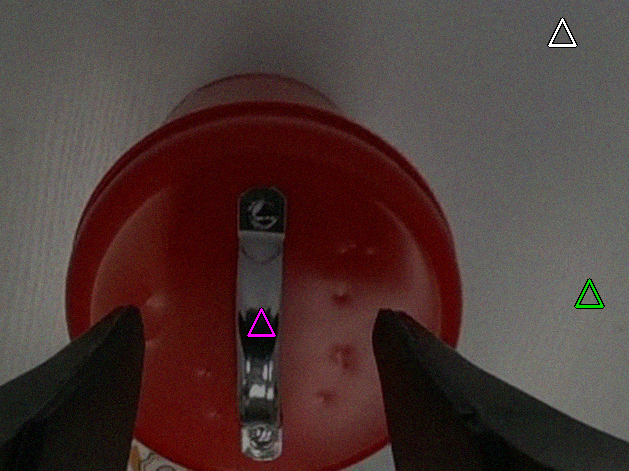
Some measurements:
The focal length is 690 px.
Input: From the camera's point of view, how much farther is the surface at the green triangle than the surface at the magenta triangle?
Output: 19 centimetres.
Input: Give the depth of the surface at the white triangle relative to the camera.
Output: 32 centimetres.
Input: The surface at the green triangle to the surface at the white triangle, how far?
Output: 13 centimetres.
